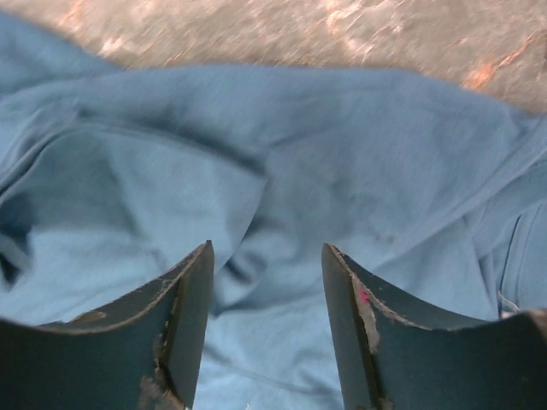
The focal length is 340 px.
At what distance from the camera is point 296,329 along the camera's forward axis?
21.5cm

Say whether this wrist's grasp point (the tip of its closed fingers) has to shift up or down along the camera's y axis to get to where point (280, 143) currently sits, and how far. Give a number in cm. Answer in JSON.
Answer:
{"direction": "up", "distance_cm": 5.6}

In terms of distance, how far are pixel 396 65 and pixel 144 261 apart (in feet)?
0.609

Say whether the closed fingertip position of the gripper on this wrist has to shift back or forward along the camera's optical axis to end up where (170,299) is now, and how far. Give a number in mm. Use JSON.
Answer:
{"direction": "back", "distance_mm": 61}

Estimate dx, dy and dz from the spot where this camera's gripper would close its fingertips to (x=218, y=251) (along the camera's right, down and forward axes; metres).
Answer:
(-0.030, 0.007, 0.051)

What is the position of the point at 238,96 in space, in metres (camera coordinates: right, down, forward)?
(-0.019, -0.061, 0.185)

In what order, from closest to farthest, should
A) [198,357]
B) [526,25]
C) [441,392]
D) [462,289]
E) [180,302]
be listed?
[441,392] < [180,302] < [198,357] < [526,25] < [462,289]

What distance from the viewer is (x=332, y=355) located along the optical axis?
0.220m

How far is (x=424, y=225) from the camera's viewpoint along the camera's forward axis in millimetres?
198

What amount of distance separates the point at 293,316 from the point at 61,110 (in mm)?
182

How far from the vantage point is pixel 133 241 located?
0.665ft

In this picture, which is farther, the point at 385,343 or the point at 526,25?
the point at 526,25

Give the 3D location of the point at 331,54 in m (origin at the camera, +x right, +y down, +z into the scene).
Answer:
(0.032, -0.082, 0.179)

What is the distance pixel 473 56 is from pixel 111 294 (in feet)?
0.834

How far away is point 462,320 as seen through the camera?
0.216 ft

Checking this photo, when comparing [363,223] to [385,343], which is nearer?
[385,343]

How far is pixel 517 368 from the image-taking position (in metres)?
0.037

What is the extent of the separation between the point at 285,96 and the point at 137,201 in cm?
10.5

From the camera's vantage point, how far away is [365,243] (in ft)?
0.662

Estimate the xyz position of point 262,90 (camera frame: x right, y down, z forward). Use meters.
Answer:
(-0.005, -0.063, 0.184)

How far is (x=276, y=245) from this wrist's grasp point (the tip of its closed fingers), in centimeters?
5.5

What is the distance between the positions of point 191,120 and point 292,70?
0.063 metres

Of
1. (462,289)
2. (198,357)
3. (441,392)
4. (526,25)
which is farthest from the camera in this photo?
(462,289)

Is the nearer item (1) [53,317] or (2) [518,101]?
(2) [518,101]

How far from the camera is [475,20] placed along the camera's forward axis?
0.566 ft

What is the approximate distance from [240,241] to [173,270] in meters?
0.088

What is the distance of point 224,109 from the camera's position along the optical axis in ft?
0.613
